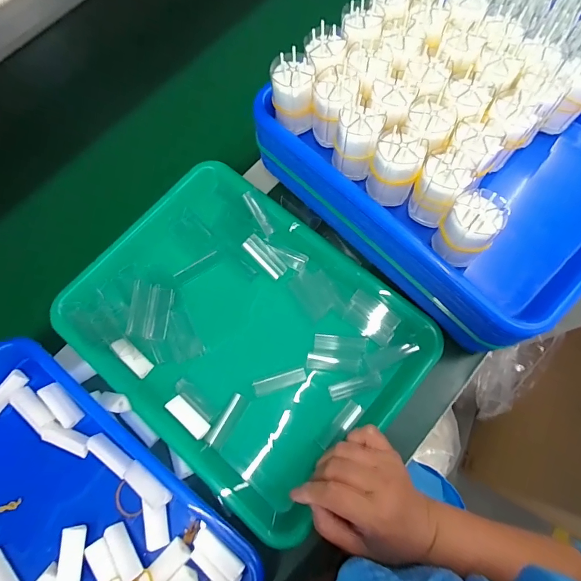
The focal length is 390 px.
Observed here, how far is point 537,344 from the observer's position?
30.30 inches

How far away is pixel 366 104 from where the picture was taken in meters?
0.322

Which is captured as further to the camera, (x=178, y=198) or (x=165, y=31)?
(x=165, y=31)

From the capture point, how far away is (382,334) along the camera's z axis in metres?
0.393

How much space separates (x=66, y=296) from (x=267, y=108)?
0.916 ft

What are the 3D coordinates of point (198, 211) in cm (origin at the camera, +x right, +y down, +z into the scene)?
(-10.4, -8.9, 43.8)

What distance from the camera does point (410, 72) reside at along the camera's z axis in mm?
331

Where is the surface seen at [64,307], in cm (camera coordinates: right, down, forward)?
(-23.3, 1.8, 39.8)

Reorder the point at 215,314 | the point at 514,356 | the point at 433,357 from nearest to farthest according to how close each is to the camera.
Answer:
the point at 433,357
the point at 215,314
the point at 514,356

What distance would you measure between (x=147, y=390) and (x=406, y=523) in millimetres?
259

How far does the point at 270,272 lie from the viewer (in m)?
0.419

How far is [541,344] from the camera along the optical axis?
30.11 inches

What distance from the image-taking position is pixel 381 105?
0.321 meters

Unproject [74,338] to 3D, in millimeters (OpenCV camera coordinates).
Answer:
(-214, 47, 382)

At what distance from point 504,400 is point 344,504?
0.645 m

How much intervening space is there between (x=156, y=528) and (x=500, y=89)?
47.5 centimetres

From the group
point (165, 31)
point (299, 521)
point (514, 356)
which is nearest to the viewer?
point (299, 521)

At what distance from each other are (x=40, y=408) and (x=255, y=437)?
208 millimetres

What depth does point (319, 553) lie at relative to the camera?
35.5 centimetres

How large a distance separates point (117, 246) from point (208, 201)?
11.0 centimetres

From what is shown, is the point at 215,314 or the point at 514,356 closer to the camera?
the point at 215,314

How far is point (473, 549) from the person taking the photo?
0.317 meters

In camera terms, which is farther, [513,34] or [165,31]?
[165,31]
